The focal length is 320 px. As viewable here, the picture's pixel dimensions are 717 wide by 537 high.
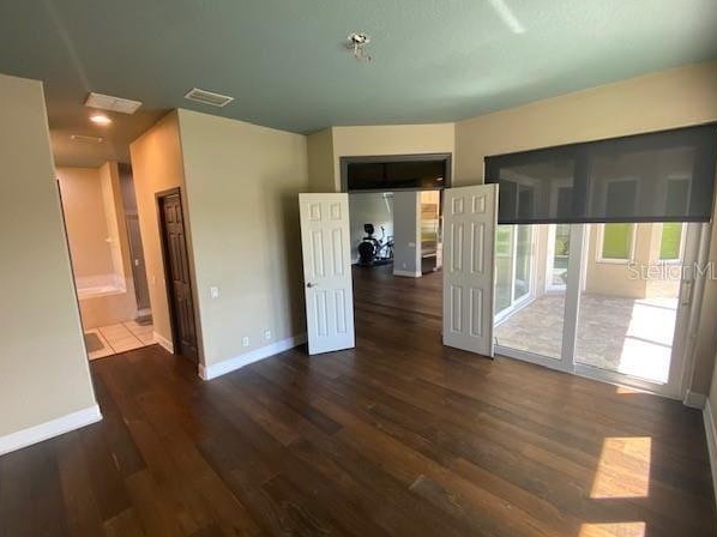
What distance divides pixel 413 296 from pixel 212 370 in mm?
4392

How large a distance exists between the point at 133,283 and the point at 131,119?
343 centimetres

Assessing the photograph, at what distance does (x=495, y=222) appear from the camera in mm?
3582

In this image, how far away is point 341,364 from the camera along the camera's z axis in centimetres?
384

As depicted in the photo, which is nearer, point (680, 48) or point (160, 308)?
point (680, 48)

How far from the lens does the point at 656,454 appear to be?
7.39ft

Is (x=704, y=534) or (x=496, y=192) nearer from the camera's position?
(x=704, y=534)

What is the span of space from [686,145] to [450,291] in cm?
245

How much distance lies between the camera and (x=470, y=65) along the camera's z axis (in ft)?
7.99

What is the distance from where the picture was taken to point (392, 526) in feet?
5.85

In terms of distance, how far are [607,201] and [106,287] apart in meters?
7.73

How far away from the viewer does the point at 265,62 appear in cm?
230

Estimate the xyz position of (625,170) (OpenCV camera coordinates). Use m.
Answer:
(2.36, -0.86, 2.89)

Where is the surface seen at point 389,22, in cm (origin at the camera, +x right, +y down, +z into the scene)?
(17, -141, 186)

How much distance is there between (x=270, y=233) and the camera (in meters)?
4.05

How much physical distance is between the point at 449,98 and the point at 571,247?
1.92 meters

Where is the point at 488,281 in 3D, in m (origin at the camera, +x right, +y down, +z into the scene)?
(1.48, 0.14, 3.71)

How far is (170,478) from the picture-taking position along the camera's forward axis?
217 cm

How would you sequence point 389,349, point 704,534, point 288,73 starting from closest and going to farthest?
point 704,534 < point 288,73 < point 389,349

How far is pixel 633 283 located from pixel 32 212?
6887 mm

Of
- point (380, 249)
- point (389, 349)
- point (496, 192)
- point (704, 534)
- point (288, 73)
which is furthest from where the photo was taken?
point (380, 249)

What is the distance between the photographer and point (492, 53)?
89.0 inches

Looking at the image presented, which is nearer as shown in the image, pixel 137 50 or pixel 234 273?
pixel 137 50
